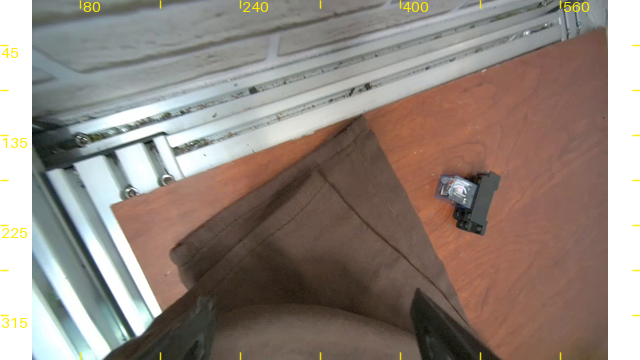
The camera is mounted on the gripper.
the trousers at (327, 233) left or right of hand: right
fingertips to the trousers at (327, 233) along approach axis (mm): 98
